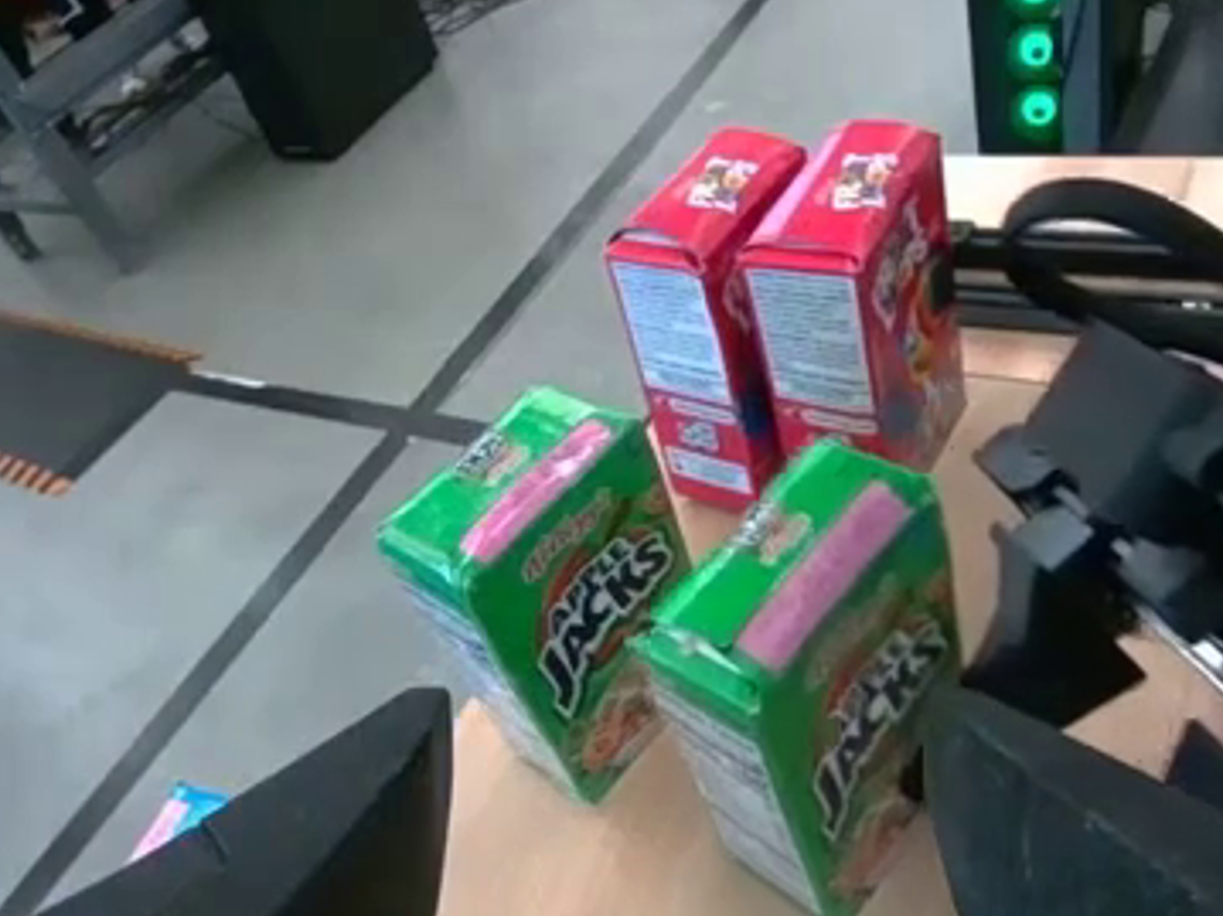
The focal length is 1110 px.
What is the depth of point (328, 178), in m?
3.313
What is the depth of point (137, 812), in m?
1.839
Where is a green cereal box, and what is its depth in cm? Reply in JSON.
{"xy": [533, 546], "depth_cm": 30.0}
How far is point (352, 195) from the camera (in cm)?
317.9
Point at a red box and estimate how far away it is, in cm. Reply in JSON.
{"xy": [669, 257], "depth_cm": 35.6}
